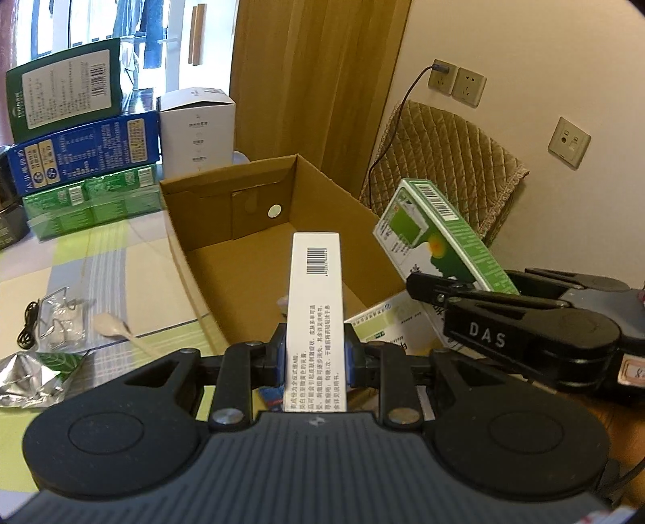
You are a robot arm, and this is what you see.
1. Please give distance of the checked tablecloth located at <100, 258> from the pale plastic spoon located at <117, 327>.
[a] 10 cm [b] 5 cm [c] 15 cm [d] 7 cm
c
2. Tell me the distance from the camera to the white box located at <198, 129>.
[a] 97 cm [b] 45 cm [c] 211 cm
b
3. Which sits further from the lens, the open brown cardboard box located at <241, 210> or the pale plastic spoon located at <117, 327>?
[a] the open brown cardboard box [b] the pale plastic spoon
a
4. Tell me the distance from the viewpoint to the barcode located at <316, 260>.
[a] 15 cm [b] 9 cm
a
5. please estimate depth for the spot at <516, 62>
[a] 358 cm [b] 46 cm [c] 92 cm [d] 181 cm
b
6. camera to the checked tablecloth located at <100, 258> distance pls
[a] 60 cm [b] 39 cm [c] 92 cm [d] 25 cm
b
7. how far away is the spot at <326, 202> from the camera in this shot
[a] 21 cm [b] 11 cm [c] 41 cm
c
